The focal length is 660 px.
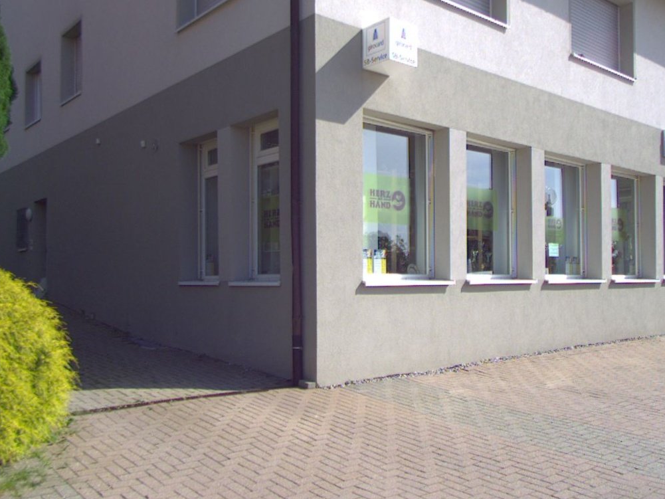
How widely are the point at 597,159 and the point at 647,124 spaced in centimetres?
182

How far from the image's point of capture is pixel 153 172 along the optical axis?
33.6ft

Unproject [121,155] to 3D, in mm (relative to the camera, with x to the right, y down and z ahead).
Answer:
(-3590, -1541, 11235)

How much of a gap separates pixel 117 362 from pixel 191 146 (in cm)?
327

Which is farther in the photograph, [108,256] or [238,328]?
[108,256]

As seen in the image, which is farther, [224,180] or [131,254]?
[131,254]

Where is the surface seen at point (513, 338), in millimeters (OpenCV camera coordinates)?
(2584, 1226, 9424)

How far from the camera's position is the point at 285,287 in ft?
25.0

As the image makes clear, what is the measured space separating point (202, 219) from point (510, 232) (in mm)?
4679

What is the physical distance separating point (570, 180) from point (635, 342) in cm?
288

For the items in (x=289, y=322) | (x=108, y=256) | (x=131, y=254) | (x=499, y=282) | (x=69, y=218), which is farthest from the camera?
(x=69, y=218)

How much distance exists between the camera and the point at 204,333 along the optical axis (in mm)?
9047

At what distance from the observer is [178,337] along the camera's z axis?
9.59 meters

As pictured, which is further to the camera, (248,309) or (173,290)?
(173,290)

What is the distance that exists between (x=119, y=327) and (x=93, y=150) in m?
3.33

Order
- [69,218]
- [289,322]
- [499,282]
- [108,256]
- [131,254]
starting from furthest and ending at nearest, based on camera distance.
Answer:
[69,218] → [108,256] → [131,254] → [499,282] → [289,322]

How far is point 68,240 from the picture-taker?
13219 millimetres

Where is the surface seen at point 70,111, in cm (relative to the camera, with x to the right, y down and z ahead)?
(-523, -264, 1320)

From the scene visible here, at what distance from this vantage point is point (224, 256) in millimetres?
8658

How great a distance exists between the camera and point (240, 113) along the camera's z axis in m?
8.38

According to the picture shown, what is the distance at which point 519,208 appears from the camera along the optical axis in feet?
33.1

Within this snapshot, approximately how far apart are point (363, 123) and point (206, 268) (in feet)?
10.4

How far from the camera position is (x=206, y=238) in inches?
386
